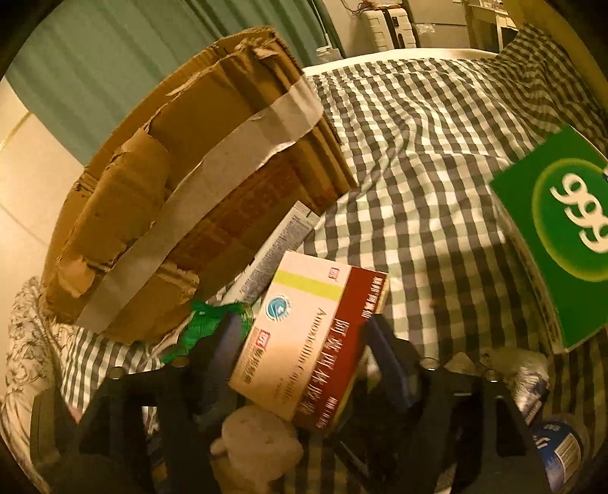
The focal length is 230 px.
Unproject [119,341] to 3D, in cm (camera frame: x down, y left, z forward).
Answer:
(8.4, 17.9, 16.2)

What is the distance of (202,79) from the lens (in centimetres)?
7.4

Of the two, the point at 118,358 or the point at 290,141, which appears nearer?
the point at 290,141

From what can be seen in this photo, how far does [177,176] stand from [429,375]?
0.14 m

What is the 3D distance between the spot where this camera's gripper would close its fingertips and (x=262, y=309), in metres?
0.03

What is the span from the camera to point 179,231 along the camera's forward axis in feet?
0.41

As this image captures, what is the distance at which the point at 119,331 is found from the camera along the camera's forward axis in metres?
0.15

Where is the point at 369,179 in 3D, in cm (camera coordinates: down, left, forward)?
(-6.5, -5.7, 18.9)

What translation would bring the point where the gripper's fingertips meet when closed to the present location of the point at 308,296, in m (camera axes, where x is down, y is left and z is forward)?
(-0.011, -0.002, 0.010)

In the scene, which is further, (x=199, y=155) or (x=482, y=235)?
(x=482, y=235)

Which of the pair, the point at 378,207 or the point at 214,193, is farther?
the point at 378,207

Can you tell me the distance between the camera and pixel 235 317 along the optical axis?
0.10 m

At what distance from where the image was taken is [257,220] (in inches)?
6.25

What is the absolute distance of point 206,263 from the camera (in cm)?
16.1

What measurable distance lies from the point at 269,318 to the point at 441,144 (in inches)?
8.15

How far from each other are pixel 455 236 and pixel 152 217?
191mm

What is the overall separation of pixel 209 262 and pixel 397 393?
0.14 meters

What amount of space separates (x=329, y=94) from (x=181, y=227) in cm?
25.7

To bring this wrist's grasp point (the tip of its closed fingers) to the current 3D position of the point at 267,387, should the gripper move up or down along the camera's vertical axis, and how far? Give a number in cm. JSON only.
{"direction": "down", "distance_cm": 4.3}

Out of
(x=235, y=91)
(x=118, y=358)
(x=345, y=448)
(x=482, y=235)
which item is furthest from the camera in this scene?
(x=118, y=358)

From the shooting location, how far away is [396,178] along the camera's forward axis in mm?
177

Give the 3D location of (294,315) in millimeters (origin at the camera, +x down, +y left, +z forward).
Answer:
(37, 6, 137)

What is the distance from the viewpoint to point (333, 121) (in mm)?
235

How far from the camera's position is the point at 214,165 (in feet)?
0.36

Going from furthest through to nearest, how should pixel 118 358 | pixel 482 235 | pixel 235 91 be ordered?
1. pixel 118 358
2. pixel 482 235
3. pixel 235 91

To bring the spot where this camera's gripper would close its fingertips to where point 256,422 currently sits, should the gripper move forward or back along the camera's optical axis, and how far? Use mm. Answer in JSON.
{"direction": "back", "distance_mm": 19}

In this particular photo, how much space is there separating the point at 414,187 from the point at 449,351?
123mm
